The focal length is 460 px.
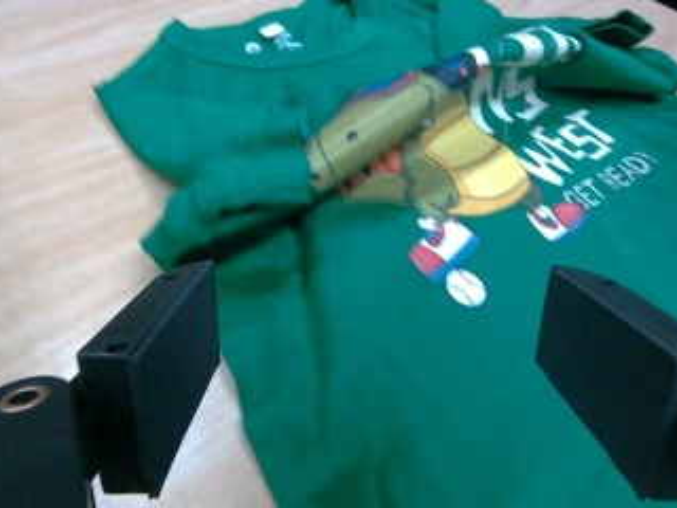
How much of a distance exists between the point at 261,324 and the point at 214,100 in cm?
15.1

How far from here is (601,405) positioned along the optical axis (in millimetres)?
80

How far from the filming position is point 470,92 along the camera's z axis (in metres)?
0.26

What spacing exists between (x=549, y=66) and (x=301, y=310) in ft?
0.68

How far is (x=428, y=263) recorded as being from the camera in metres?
0.20

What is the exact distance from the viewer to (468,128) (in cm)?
26.6

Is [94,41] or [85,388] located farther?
[94,41]

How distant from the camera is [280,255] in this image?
20.1cm

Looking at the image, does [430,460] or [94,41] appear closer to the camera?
[430,460]

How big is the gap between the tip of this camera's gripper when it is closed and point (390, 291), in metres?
0.08

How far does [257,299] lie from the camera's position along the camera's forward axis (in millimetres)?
187

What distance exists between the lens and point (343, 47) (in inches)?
12.22

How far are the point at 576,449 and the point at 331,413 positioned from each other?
3.46 inches

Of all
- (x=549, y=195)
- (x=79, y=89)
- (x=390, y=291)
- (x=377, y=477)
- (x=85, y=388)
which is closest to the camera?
(x=85, y=388)

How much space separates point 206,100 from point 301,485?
21.1 cm

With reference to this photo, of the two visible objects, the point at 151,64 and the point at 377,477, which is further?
the point at 151,64

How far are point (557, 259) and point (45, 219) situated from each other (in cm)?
23.7

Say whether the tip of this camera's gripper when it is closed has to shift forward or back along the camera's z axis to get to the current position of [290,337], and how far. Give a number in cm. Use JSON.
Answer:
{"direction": "forward", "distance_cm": 6.5}

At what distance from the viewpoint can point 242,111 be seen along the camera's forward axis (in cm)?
26.0

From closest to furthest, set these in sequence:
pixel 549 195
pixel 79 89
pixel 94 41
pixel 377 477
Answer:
pixel 377 477, pixel 549 195, pixel 79 89, pixel 94 41

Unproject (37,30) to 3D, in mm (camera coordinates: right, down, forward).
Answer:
(-203, -150, 303)

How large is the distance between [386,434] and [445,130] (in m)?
0.17

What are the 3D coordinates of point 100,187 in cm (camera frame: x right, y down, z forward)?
(-11.7, -3.3, 22.3)

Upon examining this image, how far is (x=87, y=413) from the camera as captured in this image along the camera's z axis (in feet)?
0.21

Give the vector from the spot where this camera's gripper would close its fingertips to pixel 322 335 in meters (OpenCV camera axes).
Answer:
(-0.014, 0.024, 0.066)

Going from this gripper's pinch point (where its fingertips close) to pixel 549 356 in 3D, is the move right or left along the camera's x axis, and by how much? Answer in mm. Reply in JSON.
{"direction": "right", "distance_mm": 36}

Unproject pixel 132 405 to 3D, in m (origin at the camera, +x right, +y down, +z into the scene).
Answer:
(-0.029, 0.021, 0.064)
